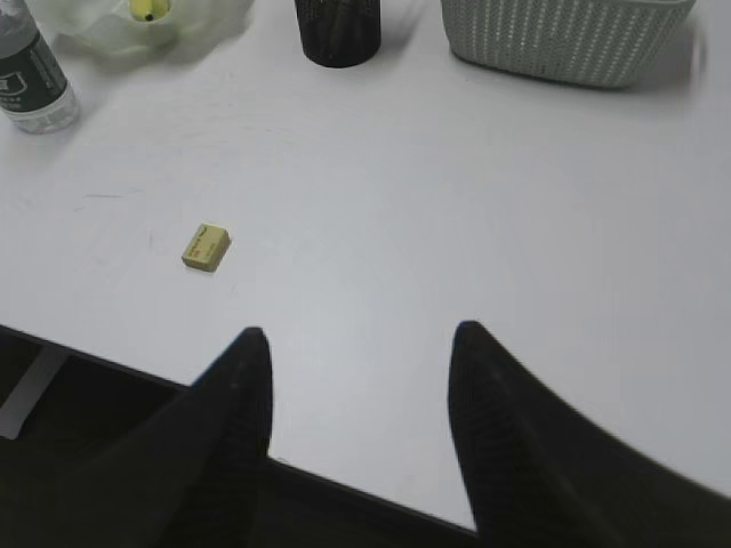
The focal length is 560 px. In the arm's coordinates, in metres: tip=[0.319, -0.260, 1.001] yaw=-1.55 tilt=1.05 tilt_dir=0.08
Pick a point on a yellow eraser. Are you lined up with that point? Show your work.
Yellow eraser: pixel (209, 244)
Spot straight below the gripper: (401, 535)
Error right in the image ~ -0.124 m
Error up in the image ~ 0.185 m
Image right, in the arm's axes = (cos(yaw), sin(yaw)) = (cos(-1.55), sin(-1.55)) = (0.021, -1.000)
Image up, in the arm's axes = (-sin(yaw), cos(yaw)) = (1.000, 0.021)
Move = error right * image right + error up * image up = -0.124 * (0.021, -1.000) + 0.185 * (1.000, 0.021) = (0.182, 0.128) m
New position = tip + move = (0.319, -0.260) + (0.182, 0.128) = (0.501, -0.132) m
Length of the move = sqrt(0.182**2 + 0.128**2) = 0.223 m
Lined up (within 0.02 m)? 0.223 >= 0.02, so no
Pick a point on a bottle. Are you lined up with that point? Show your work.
Bottle: pixel (37, 94)
Spot straight below the gripper: (401, 535)
Error right in the image ~ -0.271 m
Error up in the image ~ 0.319 m
Image right, in the arm's axes = (cos(yaw), sin(yaw)) = (cos(-1.55), sin(-1.55)) = (0.021, -1.000)
Image up, in the arm's axes = (-sin(yaw), cos(yaw)) = (1.000, 0.021)
Move = error right * image right + error up * image up = -0.271 * (0.021, -1.000) + 0.319 * (1.000, 0.021) = (0.313, 0.278) m
New position = tip + move = (0.319, -0.260) + (0.313, 0.278) = (0.632, 0.018) m
Length of the move = sqrt(0.313**2 + 0.278**2) = 0.419 m
Lined up (within 0.02 m)? 0.419 >= 0.02, so no
